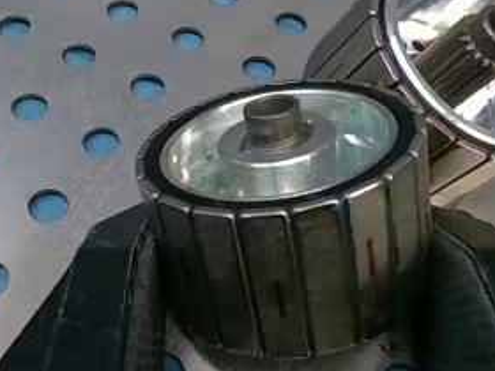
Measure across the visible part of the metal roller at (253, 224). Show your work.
Physical size ≈ 3.3 cm
Edge pixels: (157, 237), (428, 203)
Size in pixels = sqrt((428 - 157)^2 + (237 - 203)^2) = 273 px
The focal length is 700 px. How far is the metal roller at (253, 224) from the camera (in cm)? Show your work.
Depth = focal length * physical size / size in pixels = 700 * 3.3 / 273 = 8.5 cm
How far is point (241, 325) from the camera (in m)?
0.088
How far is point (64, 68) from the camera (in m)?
0.132
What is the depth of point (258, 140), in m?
0.092
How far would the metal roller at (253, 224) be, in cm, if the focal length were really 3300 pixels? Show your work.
Depth = focal length * physical size / size in pixels = 3300 * 3.3 / 273 = 39.9 cm
